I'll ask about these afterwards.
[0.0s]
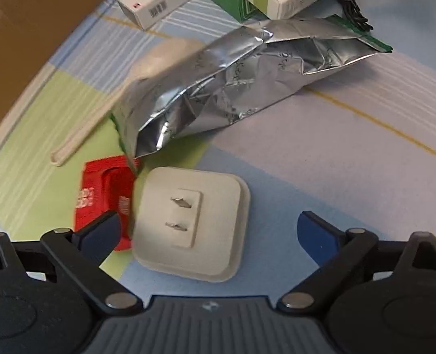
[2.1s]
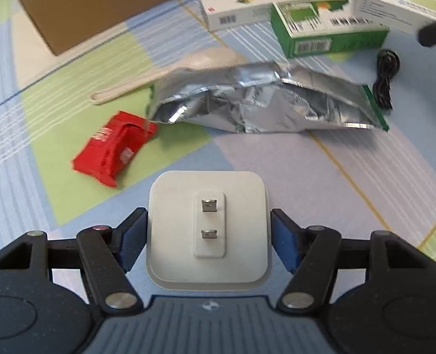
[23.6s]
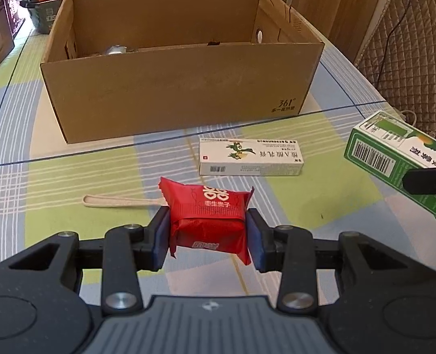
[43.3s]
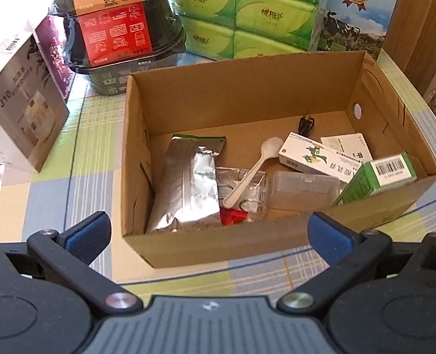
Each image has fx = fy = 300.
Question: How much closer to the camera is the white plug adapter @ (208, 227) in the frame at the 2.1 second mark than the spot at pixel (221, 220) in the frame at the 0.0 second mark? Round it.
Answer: 2cm

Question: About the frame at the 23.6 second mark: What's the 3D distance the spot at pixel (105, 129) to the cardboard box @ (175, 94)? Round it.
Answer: 10cm

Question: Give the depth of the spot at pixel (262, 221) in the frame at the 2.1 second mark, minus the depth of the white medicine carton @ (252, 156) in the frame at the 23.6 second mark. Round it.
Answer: -21cm

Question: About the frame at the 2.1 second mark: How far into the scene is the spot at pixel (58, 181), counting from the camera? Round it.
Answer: 24cm

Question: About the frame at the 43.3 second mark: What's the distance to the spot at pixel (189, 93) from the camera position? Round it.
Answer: 39cm

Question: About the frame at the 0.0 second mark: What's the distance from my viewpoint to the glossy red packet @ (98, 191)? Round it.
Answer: 18cm

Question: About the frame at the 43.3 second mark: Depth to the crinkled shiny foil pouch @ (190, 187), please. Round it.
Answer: 34cm

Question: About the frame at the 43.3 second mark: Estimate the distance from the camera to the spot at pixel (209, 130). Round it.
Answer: 46cm

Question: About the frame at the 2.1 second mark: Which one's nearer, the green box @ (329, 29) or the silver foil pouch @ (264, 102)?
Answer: The silver foil pouch

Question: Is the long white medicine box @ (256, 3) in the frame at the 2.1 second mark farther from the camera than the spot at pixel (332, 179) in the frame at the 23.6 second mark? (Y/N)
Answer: N

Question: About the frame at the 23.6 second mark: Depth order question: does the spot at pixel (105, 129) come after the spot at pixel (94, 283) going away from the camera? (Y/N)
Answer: Y

